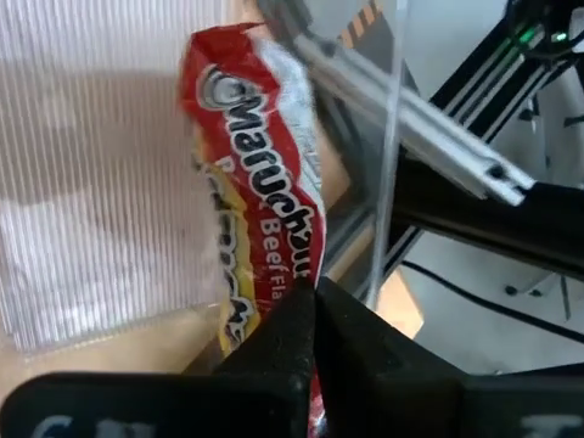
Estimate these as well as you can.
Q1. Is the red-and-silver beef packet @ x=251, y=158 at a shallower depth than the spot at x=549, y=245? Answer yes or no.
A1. yes

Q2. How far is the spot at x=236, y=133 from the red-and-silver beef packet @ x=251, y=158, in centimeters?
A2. 0.8 centimeters

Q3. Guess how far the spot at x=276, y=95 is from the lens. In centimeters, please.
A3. 10.5 centimeters

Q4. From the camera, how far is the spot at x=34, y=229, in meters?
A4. 0.175 meters

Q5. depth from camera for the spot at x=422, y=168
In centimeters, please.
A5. 24.6 centimeters

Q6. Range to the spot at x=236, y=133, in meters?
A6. 0.106 meters

